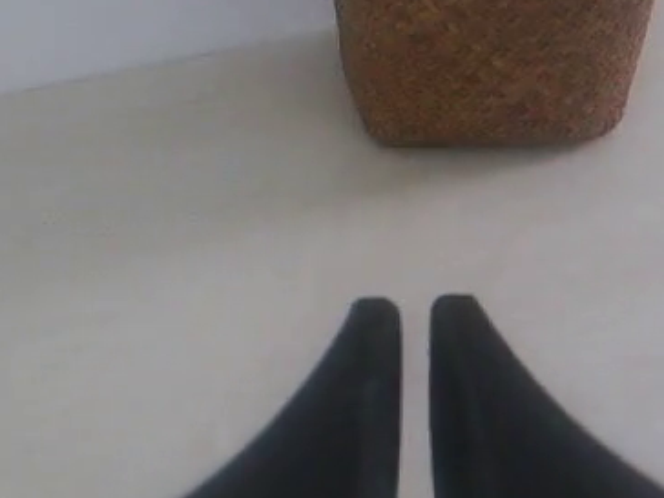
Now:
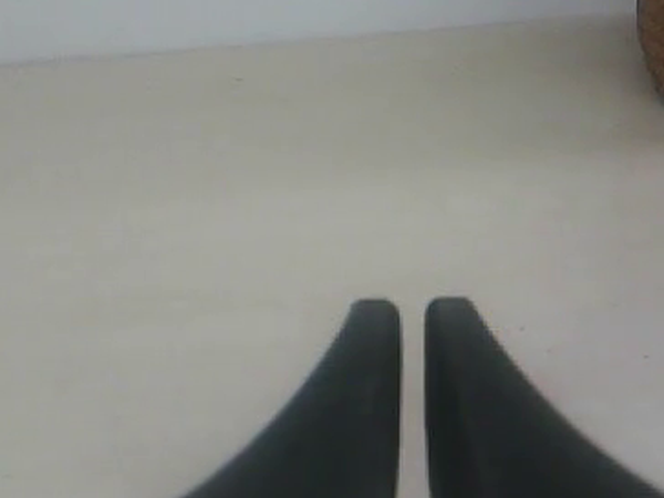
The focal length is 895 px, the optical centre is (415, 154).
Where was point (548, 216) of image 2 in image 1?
[269, 297]
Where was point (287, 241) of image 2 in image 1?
out of view
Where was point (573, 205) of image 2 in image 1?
[294, 280]
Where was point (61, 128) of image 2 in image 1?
out of view
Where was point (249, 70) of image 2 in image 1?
out of view
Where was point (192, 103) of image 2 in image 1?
out of view
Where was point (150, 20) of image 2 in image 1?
out of view
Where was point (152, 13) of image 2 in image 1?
out of view
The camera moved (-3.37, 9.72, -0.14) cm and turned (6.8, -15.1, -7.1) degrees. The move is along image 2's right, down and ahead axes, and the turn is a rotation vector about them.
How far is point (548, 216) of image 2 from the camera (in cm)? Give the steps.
Match in image 1: (269, 297)
Lens distortion: small
With the camera's turn undone = (269, 297) rotated by (-6.8, 15.1, 7.1) degrees = (482, 402)
Disparity in y = 402 - 216 = 186 px
Pixels from centre = 402 - 154 = 248 px
Depth = (focal length × move down - pixels from centre × move ahead) / disparity = (895 × 9.72 - 248 × (-0.14)) / 186 = (8699.4 - (-34.72)) / 186 = 8734.12 / 186 = 47.0 cm
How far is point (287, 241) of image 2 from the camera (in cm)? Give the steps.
Match in image 1: out of view, so can't triangulate
Depth by eye ≈ 46.5 cm
